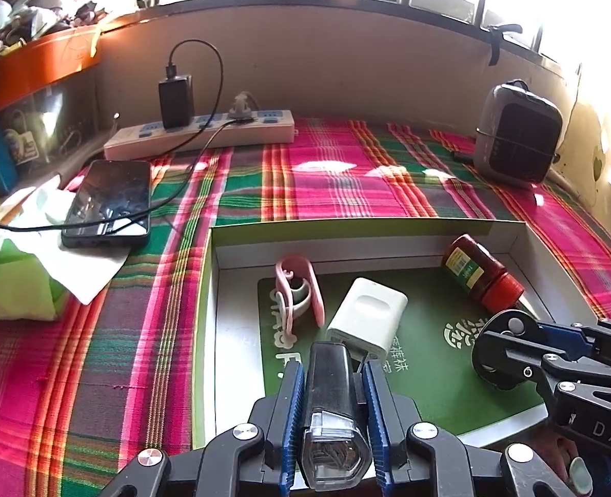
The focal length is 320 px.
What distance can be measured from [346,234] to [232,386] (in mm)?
115

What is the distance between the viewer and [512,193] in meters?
0.343

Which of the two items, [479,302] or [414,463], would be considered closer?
[414,463]

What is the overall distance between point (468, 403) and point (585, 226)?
0.372m

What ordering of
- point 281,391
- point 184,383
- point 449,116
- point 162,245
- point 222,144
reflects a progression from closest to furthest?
point 281,391 → point 184,383 → point 162,245 → point 222,144 → point 449,116

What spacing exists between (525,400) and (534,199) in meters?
0.321

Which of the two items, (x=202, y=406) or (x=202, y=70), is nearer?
(x=202, y=406)

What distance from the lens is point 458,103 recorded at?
0.491 metres

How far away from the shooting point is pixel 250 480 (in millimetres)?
59

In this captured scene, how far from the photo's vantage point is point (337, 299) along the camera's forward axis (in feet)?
0.622

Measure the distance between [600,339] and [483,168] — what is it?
30.2cm

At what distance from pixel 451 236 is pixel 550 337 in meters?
0.102

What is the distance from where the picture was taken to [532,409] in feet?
0.422

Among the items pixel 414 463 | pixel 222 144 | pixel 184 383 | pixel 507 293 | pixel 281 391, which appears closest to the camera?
pixel 414 463

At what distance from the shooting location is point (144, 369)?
148 mm

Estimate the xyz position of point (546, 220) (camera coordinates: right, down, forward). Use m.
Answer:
(0.291, -0.045, 0.304)

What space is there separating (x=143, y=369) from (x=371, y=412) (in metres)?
0.128

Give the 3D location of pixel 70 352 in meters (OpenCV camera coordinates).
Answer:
(-0.149, 0.058, 0.149)

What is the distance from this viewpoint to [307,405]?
3.67 inches

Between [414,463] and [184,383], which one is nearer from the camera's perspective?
[414,463]

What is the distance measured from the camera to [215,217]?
0.249 m

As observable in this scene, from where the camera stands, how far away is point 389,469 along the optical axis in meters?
0.060

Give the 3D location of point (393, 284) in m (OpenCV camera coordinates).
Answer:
(0.058, 0.023, 0.202)
